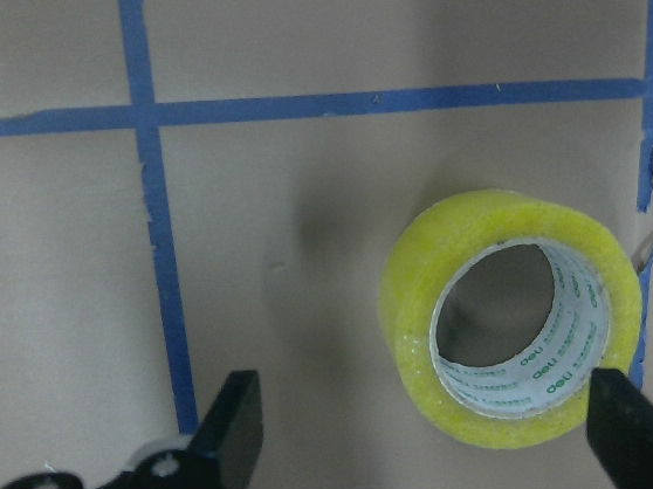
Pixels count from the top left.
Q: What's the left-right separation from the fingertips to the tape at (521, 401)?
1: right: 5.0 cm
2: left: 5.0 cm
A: 1
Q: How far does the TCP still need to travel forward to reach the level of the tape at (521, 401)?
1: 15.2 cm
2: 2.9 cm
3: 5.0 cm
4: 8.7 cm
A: 4
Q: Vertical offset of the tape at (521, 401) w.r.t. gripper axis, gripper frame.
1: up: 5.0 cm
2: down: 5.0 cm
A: 2
